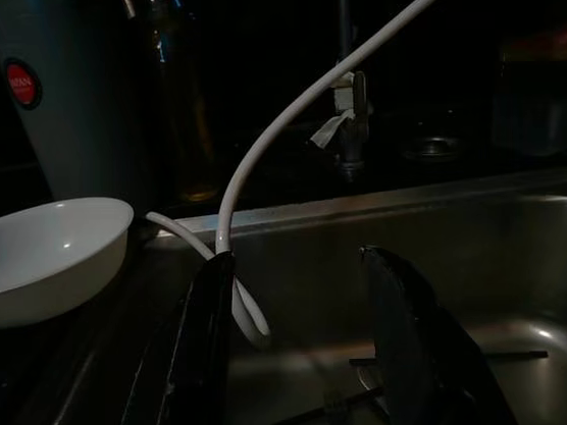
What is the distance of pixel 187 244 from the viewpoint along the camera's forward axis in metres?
0.462

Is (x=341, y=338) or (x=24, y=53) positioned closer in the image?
(x=24, y=53)

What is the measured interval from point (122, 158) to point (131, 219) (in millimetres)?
134

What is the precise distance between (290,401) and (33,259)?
1.037ft

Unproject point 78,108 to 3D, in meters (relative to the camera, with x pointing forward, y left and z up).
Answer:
(0.389, 0.200, 0.101)

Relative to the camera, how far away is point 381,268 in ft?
0.322

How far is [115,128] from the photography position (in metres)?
0.414

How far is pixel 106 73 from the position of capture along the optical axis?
393 millimetres

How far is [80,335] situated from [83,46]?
10.19 inches

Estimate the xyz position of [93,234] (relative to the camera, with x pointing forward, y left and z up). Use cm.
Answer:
(36.8, 17.3, -2.0)

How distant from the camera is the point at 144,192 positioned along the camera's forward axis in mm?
460

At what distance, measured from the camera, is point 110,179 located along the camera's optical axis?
42.8 centimetres

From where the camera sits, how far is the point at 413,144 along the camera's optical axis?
0.529 meters

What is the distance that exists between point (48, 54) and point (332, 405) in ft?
1.529

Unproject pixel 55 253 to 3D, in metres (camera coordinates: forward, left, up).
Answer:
(0.367, 0.207, -0.037)

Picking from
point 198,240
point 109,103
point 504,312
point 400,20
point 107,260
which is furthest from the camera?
point 504,312

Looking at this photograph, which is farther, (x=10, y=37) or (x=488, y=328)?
(x=488, y=328)

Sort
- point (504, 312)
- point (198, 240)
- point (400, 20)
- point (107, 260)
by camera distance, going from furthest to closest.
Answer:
point (504, 312), point (198, 240), point (400, 20), point (107, 260)

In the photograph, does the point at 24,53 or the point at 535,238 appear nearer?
the point at 24,53

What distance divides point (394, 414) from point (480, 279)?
478 mm

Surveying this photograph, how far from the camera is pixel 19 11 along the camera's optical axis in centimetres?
35.0

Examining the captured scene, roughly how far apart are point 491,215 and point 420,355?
1.495ft

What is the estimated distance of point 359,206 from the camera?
47.6 cm
